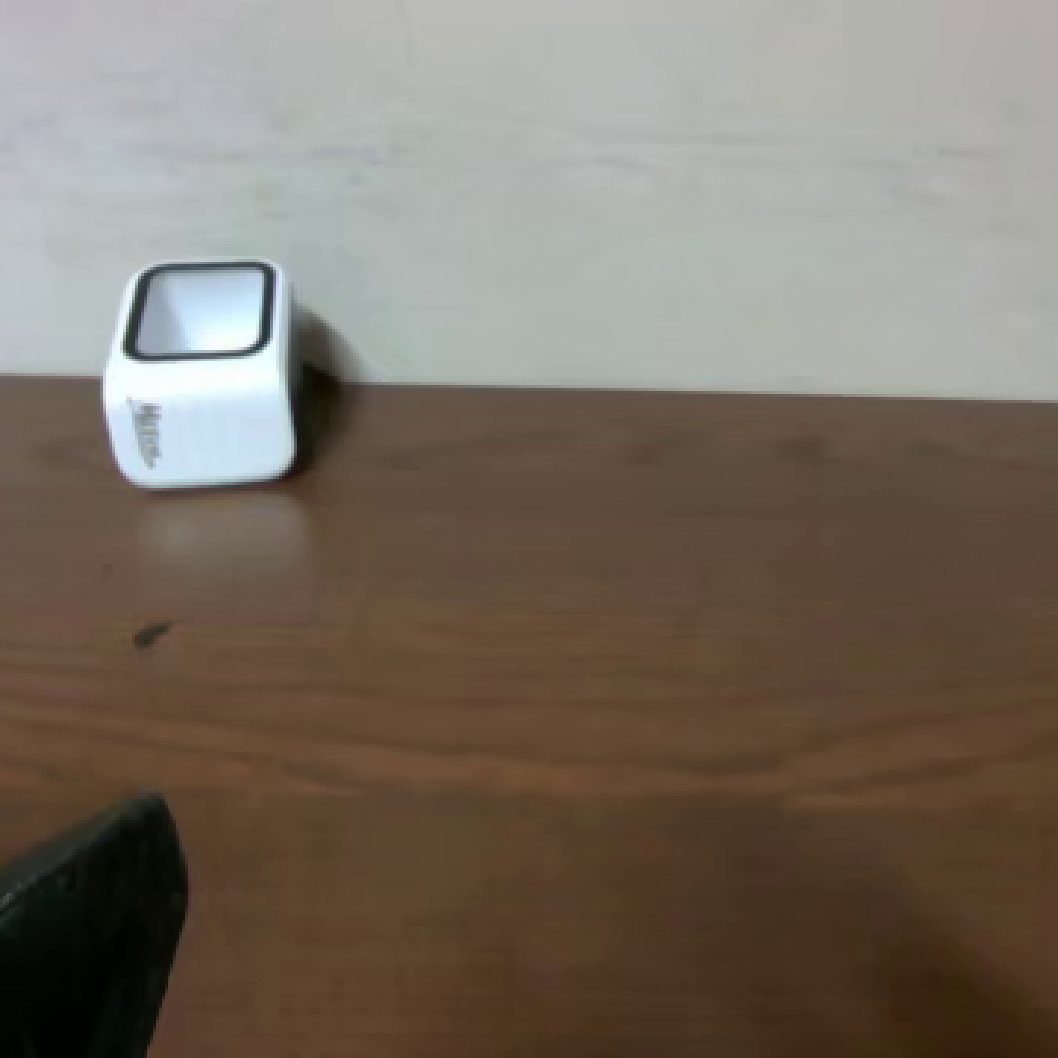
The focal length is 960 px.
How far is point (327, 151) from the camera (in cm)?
54.3
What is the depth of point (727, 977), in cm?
26.1
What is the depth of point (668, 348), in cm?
60.1
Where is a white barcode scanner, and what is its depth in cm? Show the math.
Pixel: (201, 357)
Edge pixels: (104, 373), (298, 373)
Size in the image = 298 - 104 = 194 px
Actual size ≈ 9.0 cm
Distance = focal length · actual size / size in the image = 960 · 9.0 / 194 = 44.5 cm
